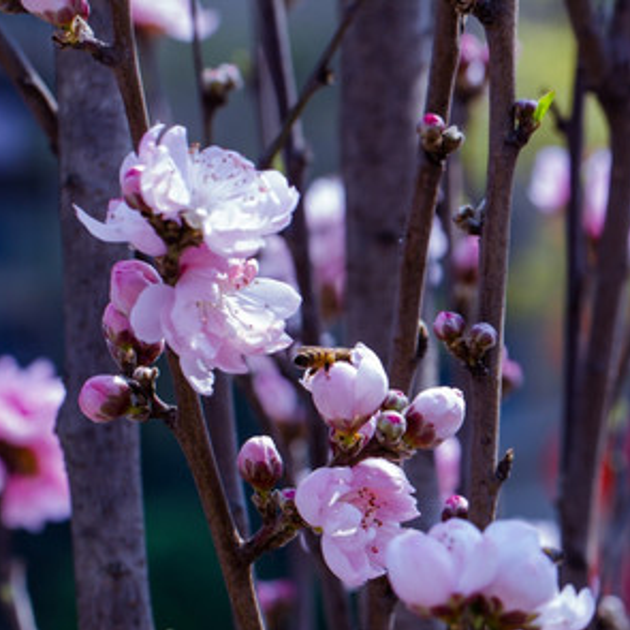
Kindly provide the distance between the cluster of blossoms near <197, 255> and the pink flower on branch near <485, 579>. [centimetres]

8.7 cm

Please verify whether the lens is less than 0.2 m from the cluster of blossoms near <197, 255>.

nope

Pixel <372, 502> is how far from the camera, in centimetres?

40.9 cm

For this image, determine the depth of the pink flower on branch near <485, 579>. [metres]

0.369 m

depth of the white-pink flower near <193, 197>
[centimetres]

38.9 cm

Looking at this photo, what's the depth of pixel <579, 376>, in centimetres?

58.6 cm

